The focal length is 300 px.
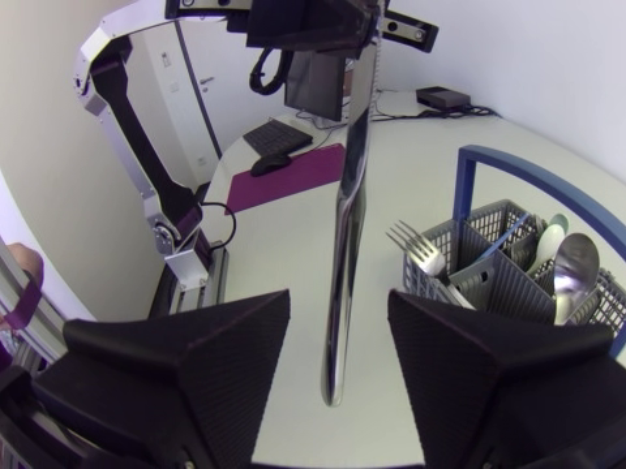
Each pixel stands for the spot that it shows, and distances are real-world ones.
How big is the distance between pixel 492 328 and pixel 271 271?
453mm

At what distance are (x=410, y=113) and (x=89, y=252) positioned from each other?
1.60 metres

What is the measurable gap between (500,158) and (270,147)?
87.1 centimetres

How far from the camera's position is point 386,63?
1617mm

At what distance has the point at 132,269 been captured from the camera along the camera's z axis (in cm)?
151.8

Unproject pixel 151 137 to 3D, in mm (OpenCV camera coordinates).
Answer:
(-1346, -771, 2094)

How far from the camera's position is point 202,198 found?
8.939 feet

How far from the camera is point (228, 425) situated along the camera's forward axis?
66mm

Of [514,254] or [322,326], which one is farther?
[322,326]

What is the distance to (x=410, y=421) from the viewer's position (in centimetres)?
24.9

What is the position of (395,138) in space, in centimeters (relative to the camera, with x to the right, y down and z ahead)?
(24.5, -28.7, 83.0)

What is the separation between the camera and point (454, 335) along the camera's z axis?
6.5cm

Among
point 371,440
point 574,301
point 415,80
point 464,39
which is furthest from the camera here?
point 415,80

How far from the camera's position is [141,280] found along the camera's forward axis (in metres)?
1.58

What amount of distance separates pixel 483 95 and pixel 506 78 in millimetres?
159

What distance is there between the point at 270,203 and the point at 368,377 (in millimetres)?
479

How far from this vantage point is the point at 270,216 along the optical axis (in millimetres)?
646

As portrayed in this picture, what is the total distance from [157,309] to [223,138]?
1.80 meters

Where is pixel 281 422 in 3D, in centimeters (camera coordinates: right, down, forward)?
(-4.1, 21.2, 28.5)

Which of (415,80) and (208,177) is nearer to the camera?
(415,80)

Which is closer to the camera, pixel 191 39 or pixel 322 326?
pixel 322 326

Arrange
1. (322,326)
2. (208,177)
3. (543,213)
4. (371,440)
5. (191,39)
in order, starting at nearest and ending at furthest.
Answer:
(371,440) < (322,326) < (543,213) < (191,39) < (208,177)

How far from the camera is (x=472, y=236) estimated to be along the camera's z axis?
280mm
